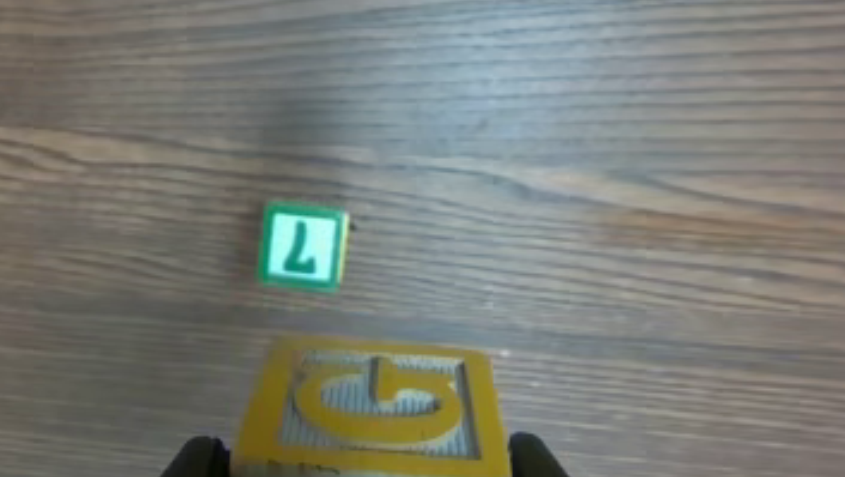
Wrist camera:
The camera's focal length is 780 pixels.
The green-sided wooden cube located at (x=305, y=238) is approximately 31 millimetres in width.
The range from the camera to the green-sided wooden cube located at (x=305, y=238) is 282 millimetres.
